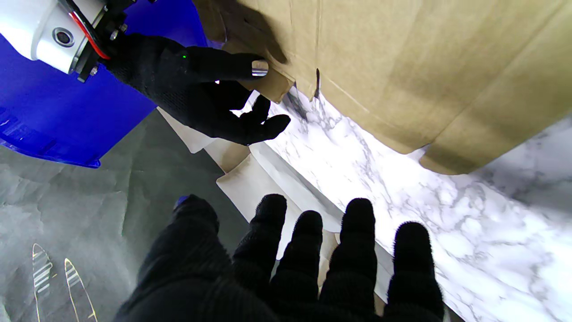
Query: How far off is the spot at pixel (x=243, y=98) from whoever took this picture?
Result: 30.0 centimeters.
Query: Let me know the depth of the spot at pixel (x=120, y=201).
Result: 71.3 centimeters.
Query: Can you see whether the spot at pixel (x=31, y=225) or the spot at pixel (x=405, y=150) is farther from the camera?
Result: The spot at pixel (x=31, y=225).
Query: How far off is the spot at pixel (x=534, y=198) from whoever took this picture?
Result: 13.2 centimeters.
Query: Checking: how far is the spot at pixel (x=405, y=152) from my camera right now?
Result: 18.9 centimeters.
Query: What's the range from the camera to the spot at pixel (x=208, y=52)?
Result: 17.8 centimeters.
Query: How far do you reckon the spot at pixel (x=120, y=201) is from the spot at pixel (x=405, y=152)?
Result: 78.0 centimeters.
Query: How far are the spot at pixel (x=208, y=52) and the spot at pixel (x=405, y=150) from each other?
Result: 16.5 centimeters.
